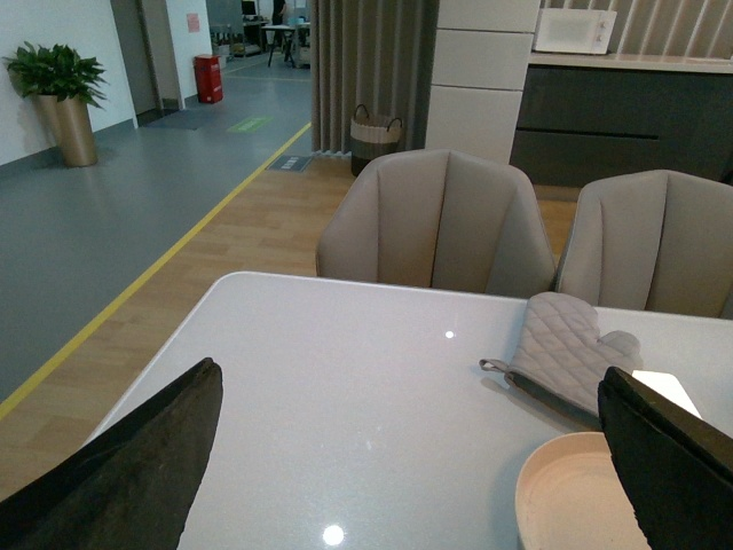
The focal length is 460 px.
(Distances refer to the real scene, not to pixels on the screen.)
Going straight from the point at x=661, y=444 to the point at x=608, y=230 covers 34.1 inches.
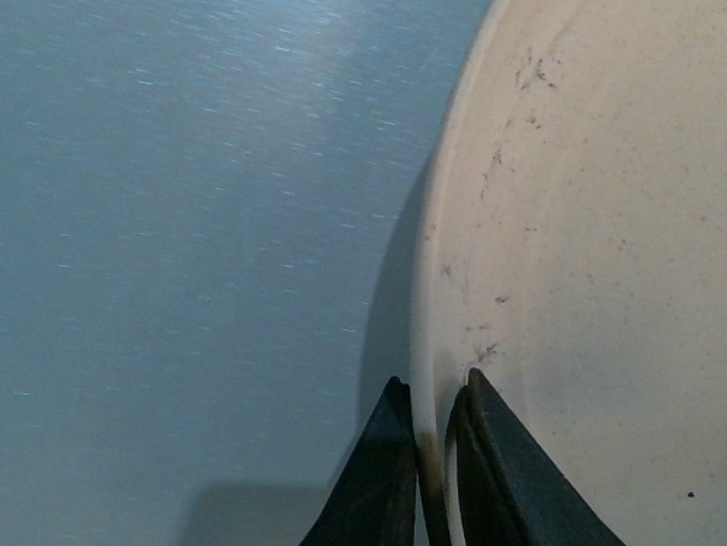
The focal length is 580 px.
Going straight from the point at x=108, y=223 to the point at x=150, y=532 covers 2.5 inches.
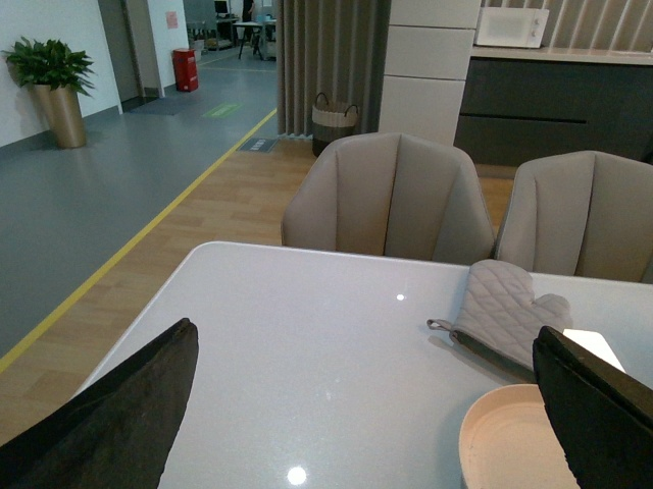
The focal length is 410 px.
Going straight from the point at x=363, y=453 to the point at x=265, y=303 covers 11.8 inches.
